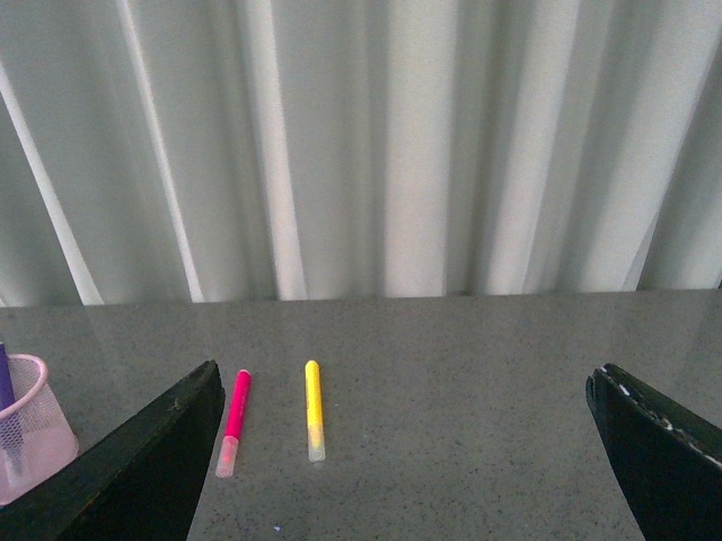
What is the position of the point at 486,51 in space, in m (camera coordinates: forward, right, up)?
(0.538, 0.151, 0.271)

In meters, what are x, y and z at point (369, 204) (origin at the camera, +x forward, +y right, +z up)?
(0.638, 0.011, 0.101)

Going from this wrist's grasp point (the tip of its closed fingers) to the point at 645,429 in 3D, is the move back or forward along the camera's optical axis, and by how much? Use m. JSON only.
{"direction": "back", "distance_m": 0.020}

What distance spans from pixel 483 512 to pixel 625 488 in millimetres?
325

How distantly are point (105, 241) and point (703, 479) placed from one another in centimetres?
70.2

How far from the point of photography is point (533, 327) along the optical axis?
60.0cm

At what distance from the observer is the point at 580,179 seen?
2.047 ft

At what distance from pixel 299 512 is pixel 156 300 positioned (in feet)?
1.559

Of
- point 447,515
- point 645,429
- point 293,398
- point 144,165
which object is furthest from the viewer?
point 144,165

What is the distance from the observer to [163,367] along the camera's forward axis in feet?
1.767

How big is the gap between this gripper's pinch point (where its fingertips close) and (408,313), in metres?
0.537

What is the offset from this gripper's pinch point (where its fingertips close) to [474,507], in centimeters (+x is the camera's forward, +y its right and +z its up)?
(27.3, 8.7, -17.2)

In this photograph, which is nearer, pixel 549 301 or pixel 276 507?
pixel 276 507

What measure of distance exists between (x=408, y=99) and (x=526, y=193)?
199 mm

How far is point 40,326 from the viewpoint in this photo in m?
0.618

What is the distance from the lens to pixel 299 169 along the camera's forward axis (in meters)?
0.571

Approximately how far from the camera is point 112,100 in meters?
0.557

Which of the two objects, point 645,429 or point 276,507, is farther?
point 276,507

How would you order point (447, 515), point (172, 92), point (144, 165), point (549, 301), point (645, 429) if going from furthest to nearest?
point (549, 301)
point (144, 165)
point (172, 92)
point (447, 515)
point (645, 429)

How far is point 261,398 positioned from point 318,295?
0.730 feet

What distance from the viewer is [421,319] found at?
0.621 m

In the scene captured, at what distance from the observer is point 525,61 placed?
0.520 meters

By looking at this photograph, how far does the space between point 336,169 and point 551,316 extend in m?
0.357

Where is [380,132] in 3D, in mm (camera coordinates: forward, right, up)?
(574, 24, 184)

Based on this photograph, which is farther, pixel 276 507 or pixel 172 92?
pixel 172 92

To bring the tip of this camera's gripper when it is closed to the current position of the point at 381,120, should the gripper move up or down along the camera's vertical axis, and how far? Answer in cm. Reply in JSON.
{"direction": "up", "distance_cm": 21.9}

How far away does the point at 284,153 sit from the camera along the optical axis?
1.826ft
